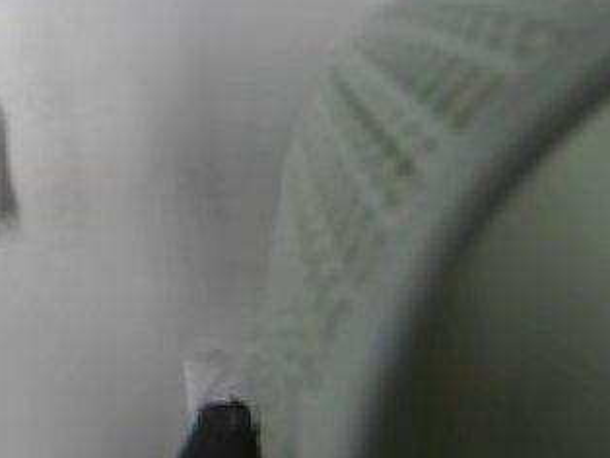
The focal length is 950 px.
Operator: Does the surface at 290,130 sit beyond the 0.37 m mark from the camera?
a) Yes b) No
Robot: b)
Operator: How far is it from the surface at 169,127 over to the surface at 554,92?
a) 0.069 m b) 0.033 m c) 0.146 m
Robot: a)
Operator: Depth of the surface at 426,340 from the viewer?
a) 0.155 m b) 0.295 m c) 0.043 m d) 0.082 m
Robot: a)
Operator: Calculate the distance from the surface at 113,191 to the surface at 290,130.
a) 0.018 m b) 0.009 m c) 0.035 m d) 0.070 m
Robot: c)
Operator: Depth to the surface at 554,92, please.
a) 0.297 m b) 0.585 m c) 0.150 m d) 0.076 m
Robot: c)
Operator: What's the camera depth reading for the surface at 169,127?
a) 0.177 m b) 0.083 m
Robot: a)
